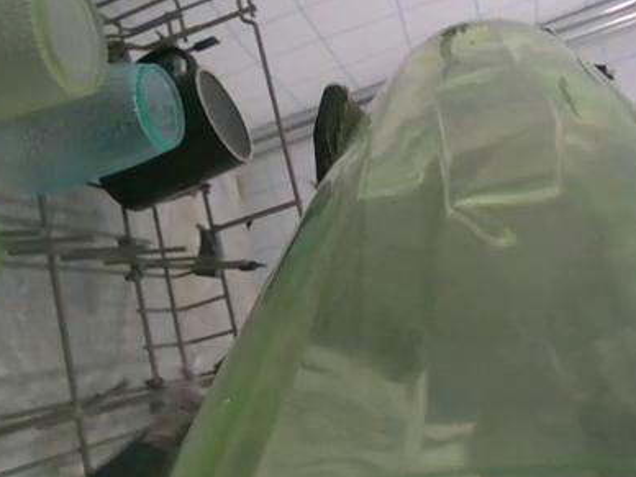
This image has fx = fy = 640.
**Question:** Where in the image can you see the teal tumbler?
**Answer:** (x=104, y=131)

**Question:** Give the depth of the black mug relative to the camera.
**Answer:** around 46.1 cm

